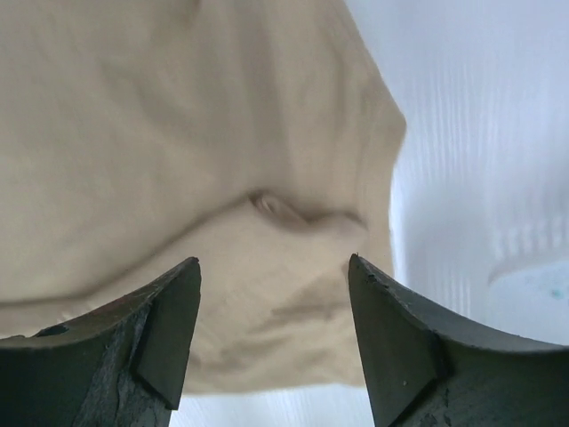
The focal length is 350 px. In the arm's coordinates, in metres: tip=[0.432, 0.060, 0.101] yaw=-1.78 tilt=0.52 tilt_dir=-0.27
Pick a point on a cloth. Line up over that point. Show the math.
Cloth: pixel (151, 113)
Going straight down, the gripper lands at: (273, 204)
Gap right in the picture ≈ -0.070 m
Gap up in the picture ≈ 0.057 m
Picture right, in the arm's axes = (cos(yaw), sin(yaw)) = (cos(-1.78), sin(-1.78)) = (-0.208, -0.978)
Picture up, in the arm's axes = (-sin(yaw), cos(yaw)) = (0.978, -0.208)
Move = gap right × picture right + gap up × picture up = -0.070 × (-0.208, -0.978) + 0.057 × (0.978, -0.208) = (0.070, 0.057) m
Target = tip + move = (0.432, 0.060) + (0.070, 0.057) = (0.502, 0.117) m
Distance to move = √(0.070² + 0.057²) = 0.090 m
Lined up before the move (within 0.02 m)? 0.090 ≥ 0.02, so no
